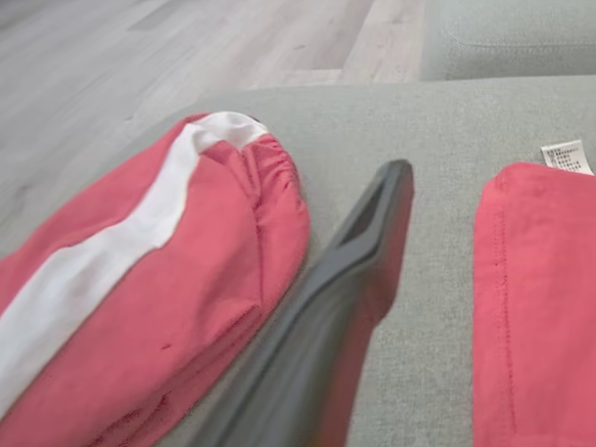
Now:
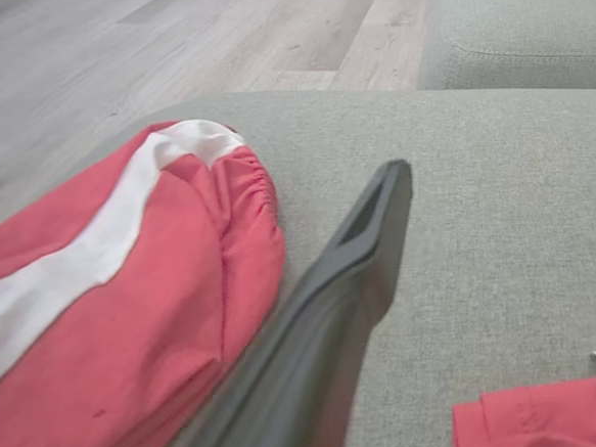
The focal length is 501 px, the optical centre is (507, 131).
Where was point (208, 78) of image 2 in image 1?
[218, 80]
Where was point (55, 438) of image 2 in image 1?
[133, 365]
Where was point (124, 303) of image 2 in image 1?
[179, 262]
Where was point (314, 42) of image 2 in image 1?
[318, 42]
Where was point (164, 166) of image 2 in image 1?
[201, 151]
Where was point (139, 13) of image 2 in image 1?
[147, 20]
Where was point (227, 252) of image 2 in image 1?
[260, 221]
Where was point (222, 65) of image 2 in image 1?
[231, 68]
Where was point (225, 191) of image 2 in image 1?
[255, 171]
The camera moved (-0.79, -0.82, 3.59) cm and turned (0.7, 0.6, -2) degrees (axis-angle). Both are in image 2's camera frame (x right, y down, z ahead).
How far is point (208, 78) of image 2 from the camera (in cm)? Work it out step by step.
Match in image 1: (218, 80)
Lens distortion: small
Without the rotation = (218, 80) rotated by (-0.7, -0.6, 2) degrees = (213, 76)
Disparity in x = 213 - 208 = 5 px, too small to triangulate
Depth by eye ≈ 119.6 cm
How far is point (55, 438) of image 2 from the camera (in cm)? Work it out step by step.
Match in image 1: (133, 365)
Lens distortion: too large to triangulate
Depth by eye ≈ 14.4 cm
